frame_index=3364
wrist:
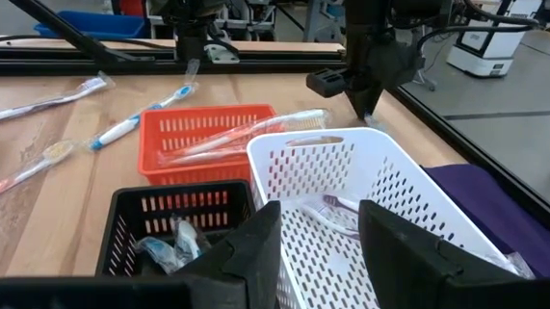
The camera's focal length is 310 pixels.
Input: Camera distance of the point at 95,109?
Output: About 0.453m.
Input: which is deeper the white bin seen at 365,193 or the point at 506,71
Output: The point at 506,71.
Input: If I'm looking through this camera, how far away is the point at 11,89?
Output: About 0.471m.
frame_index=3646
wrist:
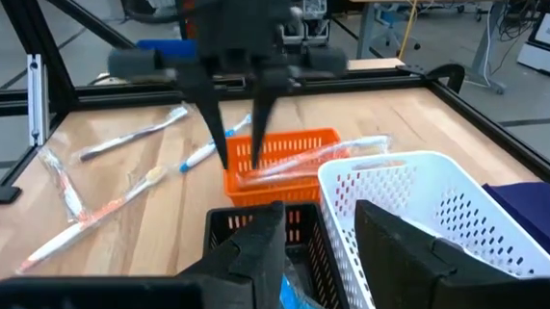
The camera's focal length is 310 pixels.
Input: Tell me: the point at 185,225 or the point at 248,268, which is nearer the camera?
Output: The point at 248,268.
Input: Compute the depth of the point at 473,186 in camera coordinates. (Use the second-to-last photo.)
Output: About 0.384m.
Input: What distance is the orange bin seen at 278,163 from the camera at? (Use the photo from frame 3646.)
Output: About 0.394m.
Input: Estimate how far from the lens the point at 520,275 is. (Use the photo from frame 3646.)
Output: About 0.237m.
